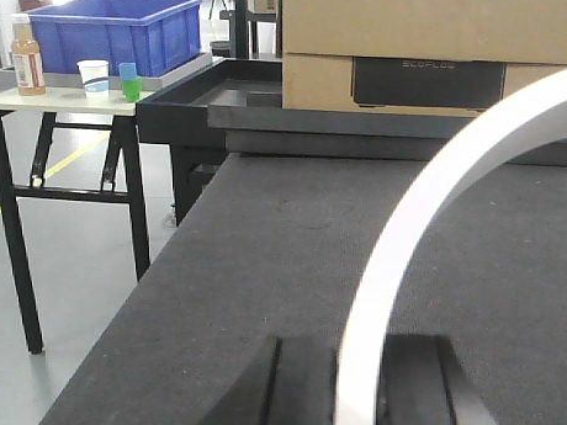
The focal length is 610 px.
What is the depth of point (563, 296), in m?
0.622
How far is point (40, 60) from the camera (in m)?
1.554
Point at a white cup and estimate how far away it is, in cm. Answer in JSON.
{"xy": [94, 76], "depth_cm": 152.0}
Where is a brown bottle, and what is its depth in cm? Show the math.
Position in the image: (27, 56)
Edges: (20, 13), (32, 94)
Size in pixels = √((32 − 20)² + (94 − 13)²) = 82 px
Real size ≈ 22.0 cm
Depth = focal length × real size / size in pixels = 610 × 22.0 / 82 = 163.7 cm
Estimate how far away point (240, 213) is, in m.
0.800
